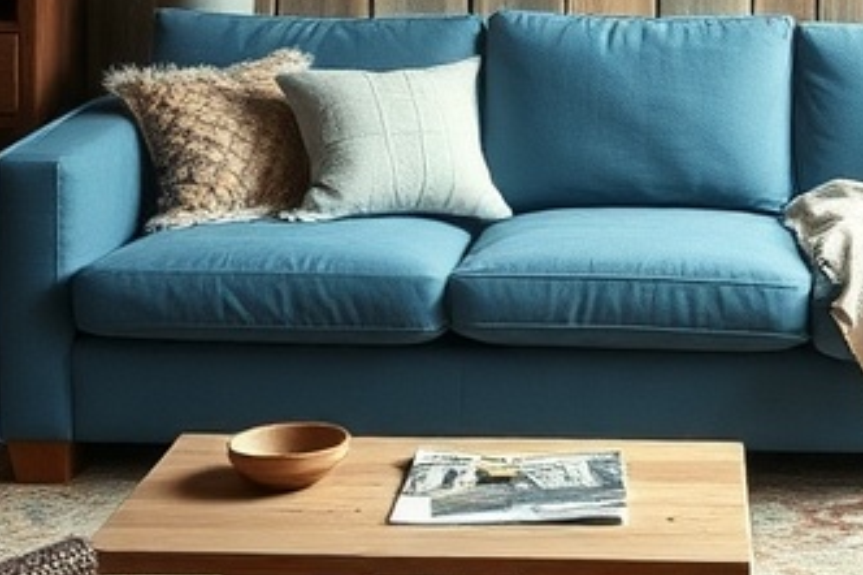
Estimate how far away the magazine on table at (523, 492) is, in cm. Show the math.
Opposite edges: (398, 490), (627, 489)
True span: about 30.6 cm
Apparent span = sqrt((627 - 398)^2 + (490 - 489)^2) = 229 px
Focal length: about 2260 px
Distance from the camera = focal length * true span / apparent span = 2260 * 30.6 / 229 = 302.0 cm
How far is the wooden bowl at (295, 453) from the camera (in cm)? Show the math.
Opposite edges: (226, 457), (349, 445)
True span: about 16.6 cm
Apparent span = sqrt((349 - 226)^2 + (457 - 445)^2) = 124 px
Distance from the camera = focal length * true span / apparent span = 2260 * 16.6 / 124 = 302.5 cm
